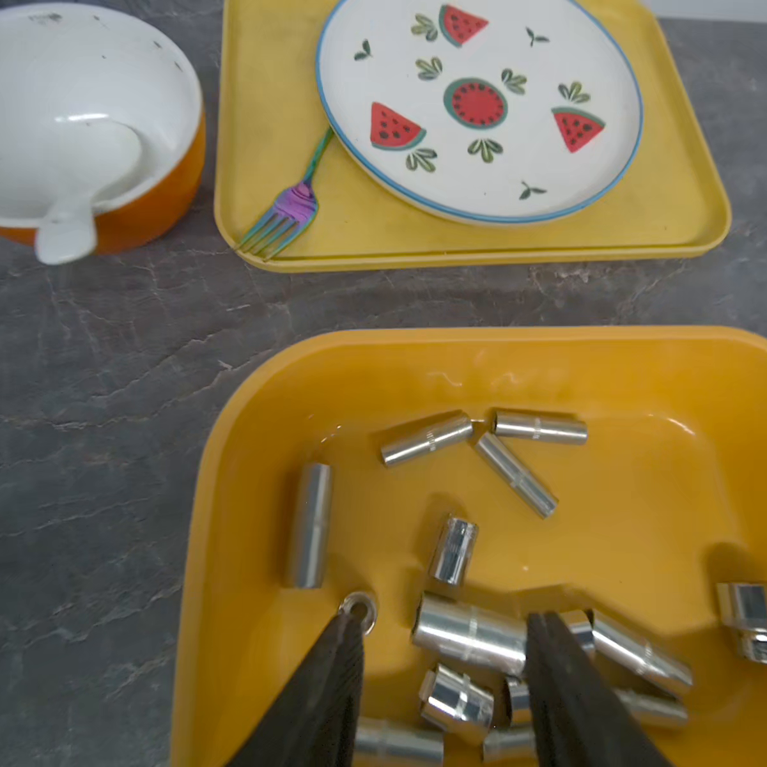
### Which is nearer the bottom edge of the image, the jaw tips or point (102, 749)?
point (102, 749)

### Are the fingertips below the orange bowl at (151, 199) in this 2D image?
yes

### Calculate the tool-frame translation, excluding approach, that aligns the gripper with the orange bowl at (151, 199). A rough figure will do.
0.12 metres left and 0.07 metres up

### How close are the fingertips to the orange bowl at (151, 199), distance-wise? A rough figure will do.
0.19 metres

